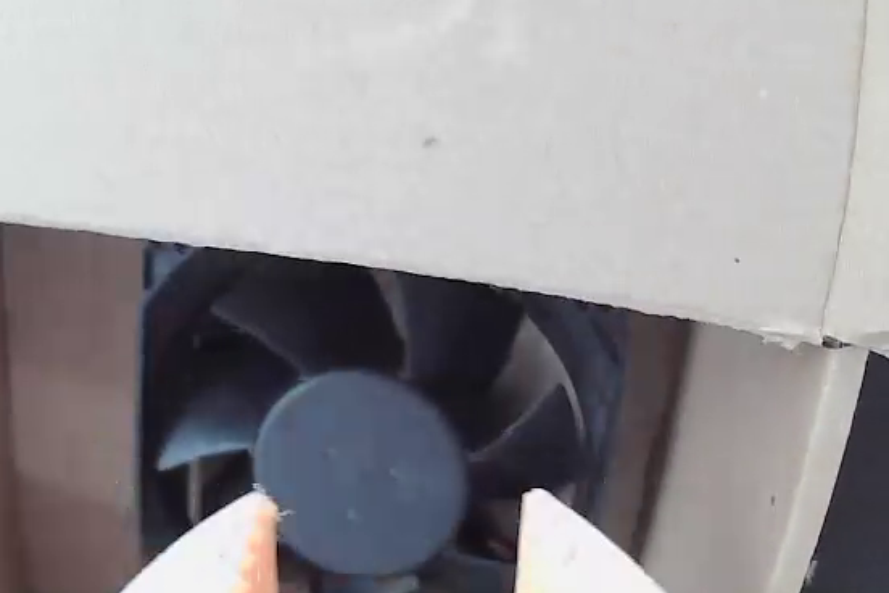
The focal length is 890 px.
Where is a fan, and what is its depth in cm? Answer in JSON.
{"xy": [366, 469], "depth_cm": 17.2}
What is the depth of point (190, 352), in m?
0.188
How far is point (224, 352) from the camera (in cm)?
18.8
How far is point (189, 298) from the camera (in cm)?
18.6
